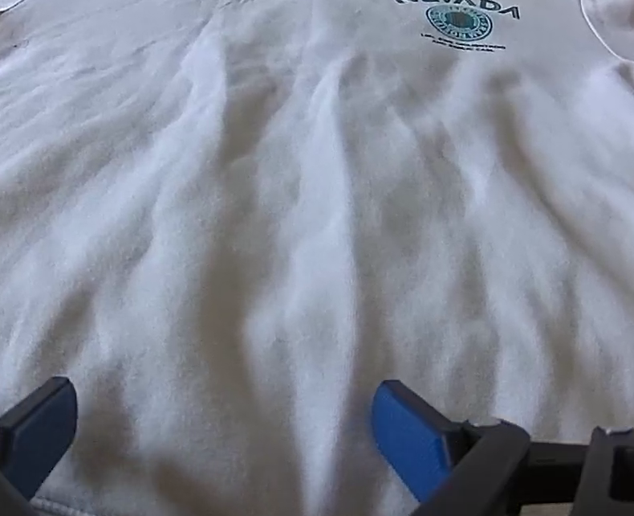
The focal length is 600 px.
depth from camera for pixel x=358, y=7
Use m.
0.389 meters
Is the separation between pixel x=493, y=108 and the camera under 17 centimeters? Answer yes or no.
no
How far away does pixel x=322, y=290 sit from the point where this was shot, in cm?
21.5 centimeters
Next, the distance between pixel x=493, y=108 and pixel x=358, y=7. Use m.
0.131 meters
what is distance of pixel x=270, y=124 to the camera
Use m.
0.295 meters
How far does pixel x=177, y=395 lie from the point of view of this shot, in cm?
18.1 centimeters
